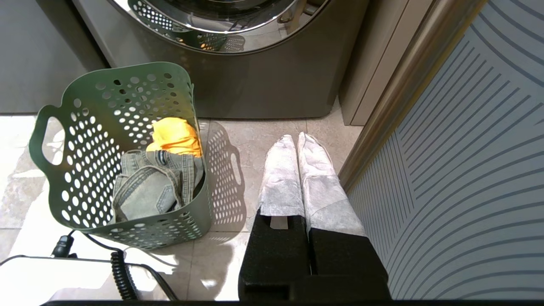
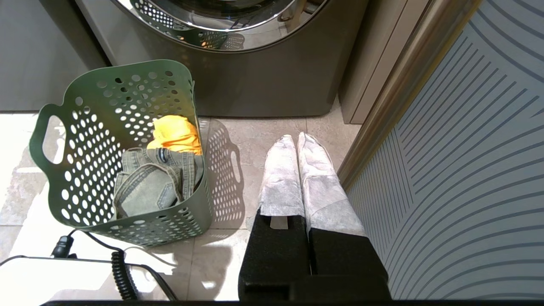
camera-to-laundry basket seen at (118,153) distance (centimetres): 75.5
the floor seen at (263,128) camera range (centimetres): 93.6
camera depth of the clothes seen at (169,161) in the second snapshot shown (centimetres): 71.8
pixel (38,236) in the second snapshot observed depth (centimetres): 71.8
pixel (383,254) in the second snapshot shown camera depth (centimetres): 43.5
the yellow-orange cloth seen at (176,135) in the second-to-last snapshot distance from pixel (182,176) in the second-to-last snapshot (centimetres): 13.1
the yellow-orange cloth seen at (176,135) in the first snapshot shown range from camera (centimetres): 75.2
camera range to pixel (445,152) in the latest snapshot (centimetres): 29.9
